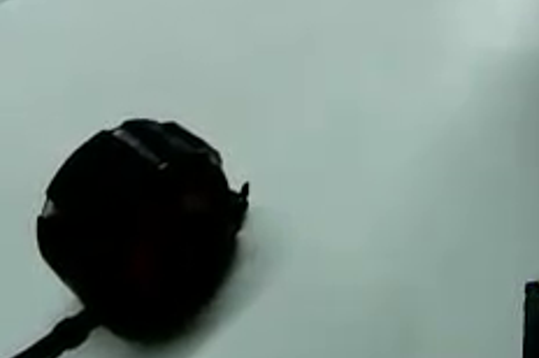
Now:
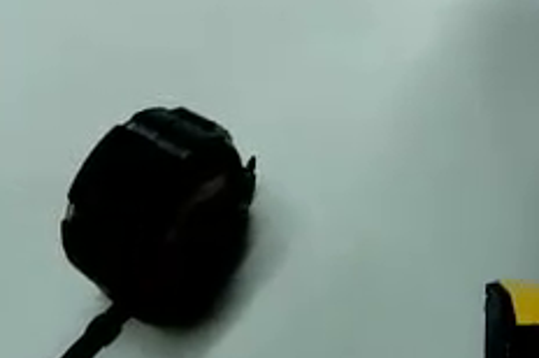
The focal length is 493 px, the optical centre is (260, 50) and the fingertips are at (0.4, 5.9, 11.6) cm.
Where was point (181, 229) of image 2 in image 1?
[159, 237]
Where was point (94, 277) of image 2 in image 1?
[66, 278]
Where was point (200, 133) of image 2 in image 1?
[186, 148]
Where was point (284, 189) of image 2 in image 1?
[279, 218]
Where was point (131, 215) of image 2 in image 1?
[107, 219]
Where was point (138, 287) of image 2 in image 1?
[110, 294]
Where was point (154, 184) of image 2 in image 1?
[133, 192]
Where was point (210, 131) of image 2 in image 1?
[197, 148]
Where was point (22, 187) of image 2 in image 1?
[23, 186]
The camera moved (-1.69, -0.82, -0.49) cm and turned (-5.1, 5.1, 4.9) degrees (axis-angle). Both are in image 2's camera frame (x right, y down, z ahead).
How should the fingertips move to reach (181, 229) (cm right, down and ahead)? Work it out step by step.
Same point in image 1: (159, 237)
Lens distortion: large, but it has little effect on this depth
Without the rotation = (159, 237) rotated by (5.1, -5.1, -4.9) degrees = (131, 201)
Disparity in x = 131 - 181 = -50 px
Pixels from centre = 131 - 260 = -129 px
Depth = (focal length * move right - pixels from centre * move ahead) / disparity = (493 * (-1.69) - (-129) * (-0.49)) / (-50) = (-833.17 - 63.21) / (-50) = -896.38 / (-50) = 17.9 cm
Right of the camera ~ -3.0 cm
Down from the camera ~ 6.9 cm
From the fingertips = (right, down, depth) - fingertips = (-3.0, 6.9, 17.9) - (0.4, 5.9, 11.6) = (-3.4, 1.0, 6.3) cm
Between the fingers? no
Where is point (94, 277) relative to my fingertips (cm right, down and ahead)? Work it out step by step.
Same point in image 1: (66, 278)
Lens distortion: large, but it has little effect on this depth
Without the rotation = (66, 278) rotated by (5.1, -5.1, -4.9) degrees = (41, 251)
Disparity in x = 41 - 94 = -53 px
Pixels from centre = 41 - 260 = -219 px
Depth = (focal length * move right - pixels from centre * move ahead) / disparity = (493 * (-1.69) - (-219) * (-0.49)) / (-53) = (-833.17 - 107.31) / (-53) = -940.48 / (-53) = 17.7 cm
Right of the camera ~ -6.8 cm
Down from the camera ~ 9.2 cm
From the fingertips = (right, down, depth) - fingertips = (-6.8, 9.2, 17.7) - (0.4, 5.9, 11.6) = (-7.2, 3.3, 6.1) cm
Between the fingers? no
